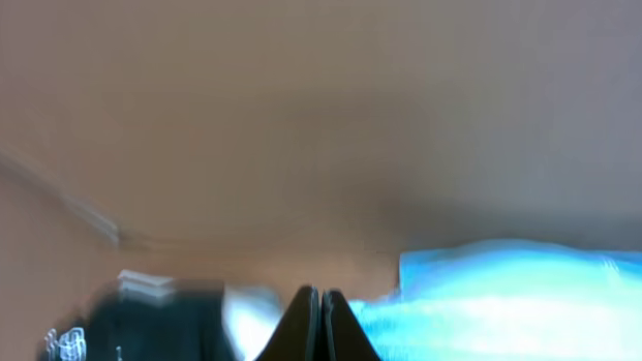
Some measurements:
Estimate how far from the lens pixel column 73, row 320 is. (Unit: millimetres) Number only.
371

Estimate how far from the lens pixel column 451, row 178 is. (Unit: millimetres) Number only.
337

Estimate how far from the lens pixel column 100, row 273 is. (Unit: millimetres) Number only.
616

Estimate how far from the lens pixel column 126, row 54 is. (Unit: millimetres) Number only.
246

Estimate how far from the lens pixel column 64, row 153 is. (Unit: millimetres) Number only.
384

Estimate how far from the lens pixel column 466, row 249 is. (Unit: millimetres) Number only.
490

